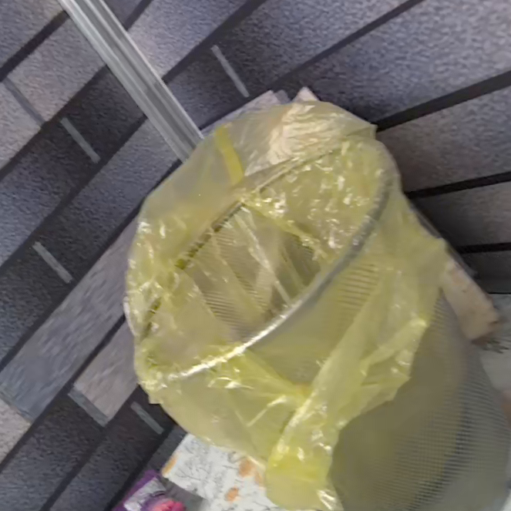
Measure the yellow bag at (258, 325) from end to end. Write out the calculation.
Physical size ≈ 26.5 cm
Edge pixels: (202, 437), (362, 120)
Size in pixels = √((362 - 202)² + (437 - 120)²) = 355 px
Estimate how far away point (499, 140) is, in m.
0.501
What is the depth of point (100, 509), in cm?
81.3
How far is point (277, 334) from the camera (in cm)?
30.8
